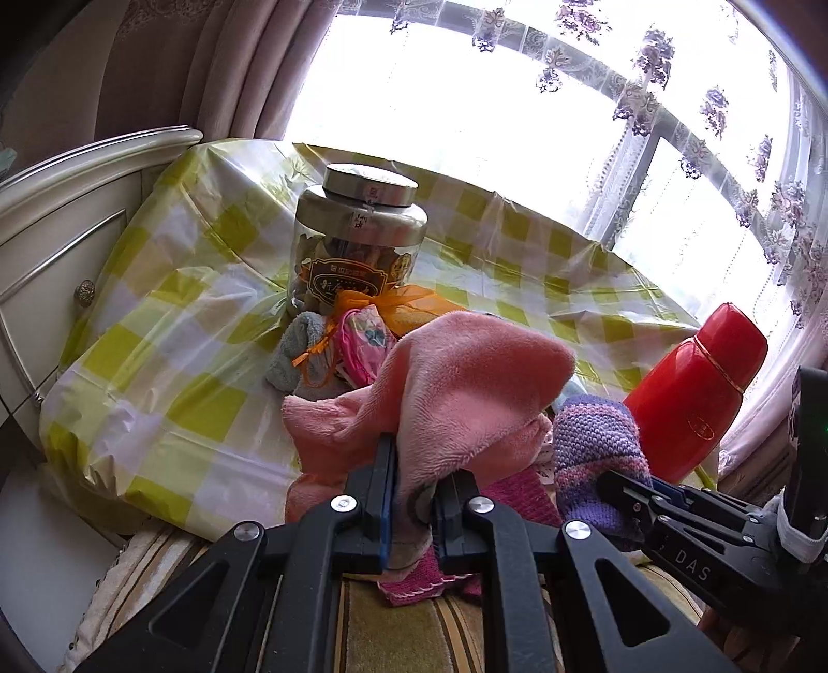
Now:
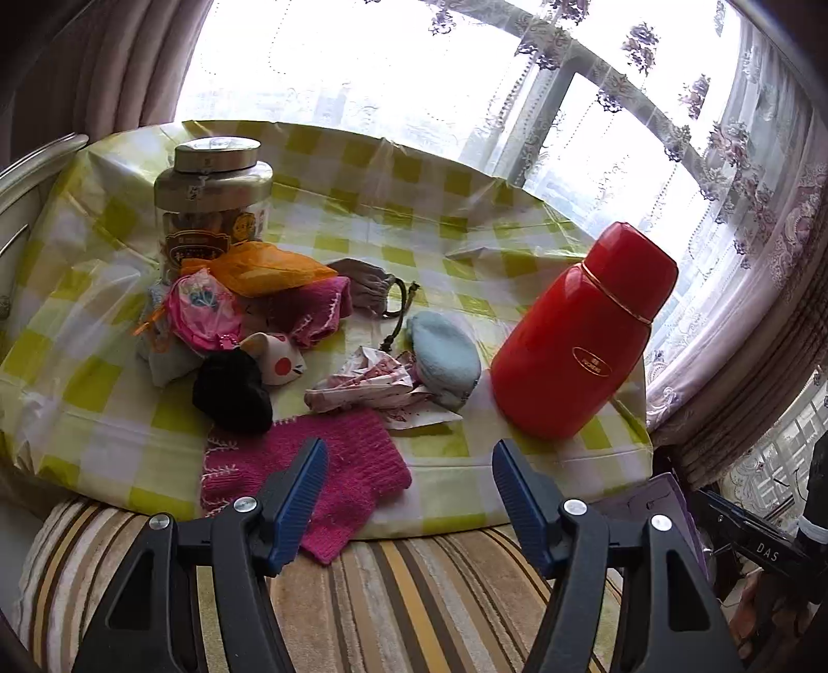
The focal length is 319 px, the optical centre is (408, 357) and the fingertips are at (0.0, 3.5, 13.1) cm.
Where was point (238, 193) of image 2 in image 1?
[396, 231]
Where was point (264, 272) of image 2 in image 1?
[426, 317]
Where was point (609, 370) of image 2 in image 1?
[711, 434]
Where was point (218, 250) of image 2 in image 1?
[372, 286]
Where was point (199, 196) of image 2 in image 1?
[364, 226]
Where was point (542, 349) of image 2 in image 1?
[657, 413]
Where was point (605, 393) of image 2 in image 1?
[702, 455]
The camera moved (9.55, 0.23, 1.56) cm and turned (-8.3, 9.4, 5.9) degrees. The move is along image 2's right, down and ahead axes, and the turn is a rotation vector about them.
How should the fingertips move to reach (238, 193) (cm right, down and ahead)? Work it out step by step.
In image 1: (396, 231)
Lens distortion: too large to triangulate
Depth ≈ 23.9 cm
Right of the camera ≈ -15.9 cm
Down from the camera ≈ -15.3 cm
From the fingertips = (right, down, depth) - fingertips = (-15.9, -15.3, 23.9) - (0.0, 3.5, 13.1) = (-15.9, -18.8, 10.8) cm
Would the fingertips close on that exact spot? no
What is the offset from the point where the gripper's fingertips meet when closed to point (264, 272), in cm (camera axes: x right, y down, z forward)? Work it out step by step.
In image 1: (426, 317)
Lens distortion: too large to triangulate
Depth ≈ 25.4 cm
Right of the camera ≈ -12.7 cm
Down from the camera ≈ -7.5 cm
From the fingertips = (right, down, depth) - fingertips = (-12.7, -7.5, 25.4) - (0.0, 3.5, 13.1) = (-12.7, -11.0, 12.3) cm
Would the fingertips close on that exact spot? no
